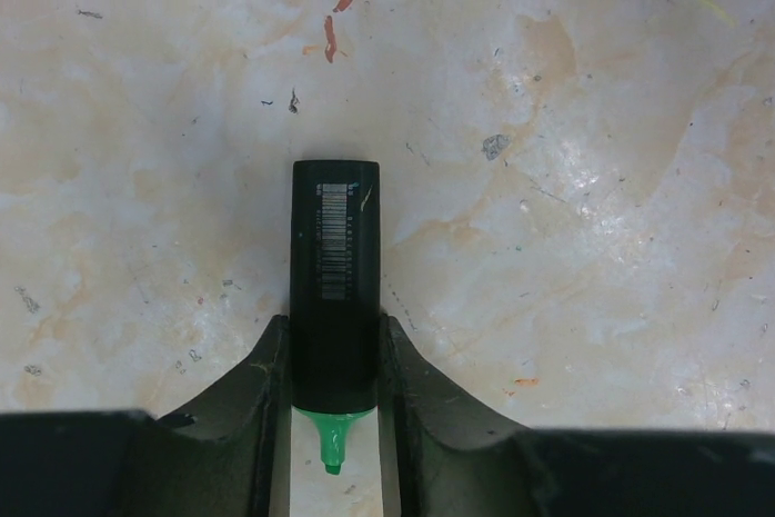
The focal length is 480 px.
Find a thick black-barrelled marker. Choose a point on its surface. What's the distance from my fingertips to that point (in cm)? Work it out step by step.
Where the fingertips would meet: pixel (338, 329), depth ≈ 14.9 cm
Thick black-barrelled marker: pixel (335, 186), depth ≈ 12.9 cm
Ahead = object depth − fingertip depth = 12.9 − 14.9 = -2.0 cm
Right of the fingertips ≈ -0.1 cm
Down from the fingertips ≈ -4.1 cm
Distance = √(ahead² + right² + down²) = √((-2.0)² + (-0.1)² + (-4.1)²) = 4.6 cm
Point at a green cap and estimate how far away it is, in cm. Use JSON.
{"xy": [332, 423], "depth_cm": 14.5}
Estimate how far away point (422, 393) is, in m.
0.087
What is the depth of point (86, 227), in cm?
14.9
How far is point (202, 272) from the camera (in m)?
0.151
